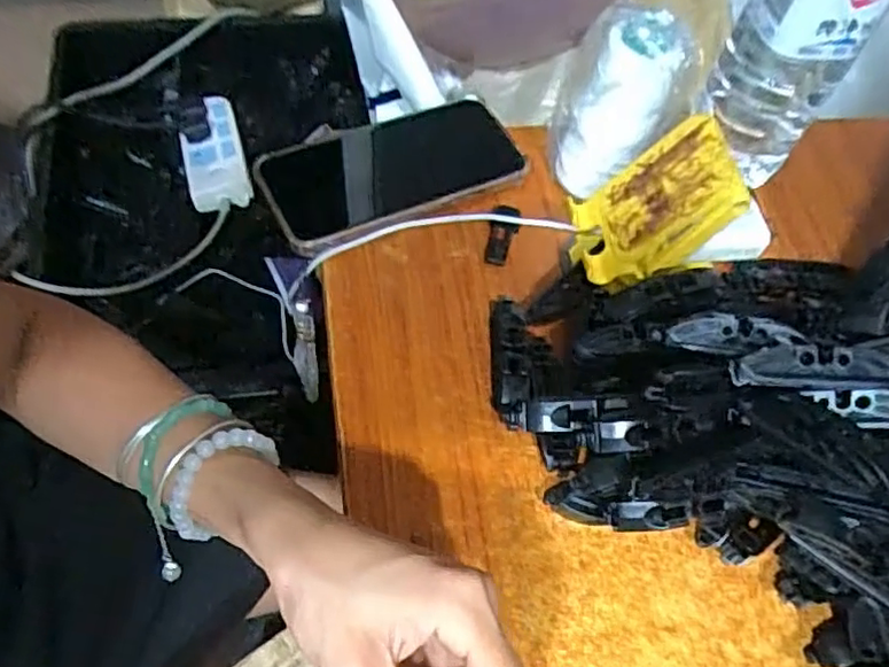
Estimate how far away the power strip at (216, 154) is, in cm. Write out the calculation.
Opposite edges: (204, 97), (228, 208)
Actual size ~ 14.4 cm
Apparent size = sqrt((228 - 204)**2 + (208 - 97)**2) = 114 px
Focal length ~ 710 px
Distance from the camera = focal length * actual size / apparent size = 710 * 14.4 / 114 = 89.7 cm
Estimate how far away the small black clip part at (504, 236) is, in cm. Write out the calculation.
Opposite edges: (508, 205), (496, 267)
Actual size ~ 4.0 cm
Apparent size = sqrt((508 - 496)**2 + (267 - 205)**2) = 63 px
Distance from the camera = focal length * actual size / apparent size = 710 * 4.0 / 63 = 45.1 cm
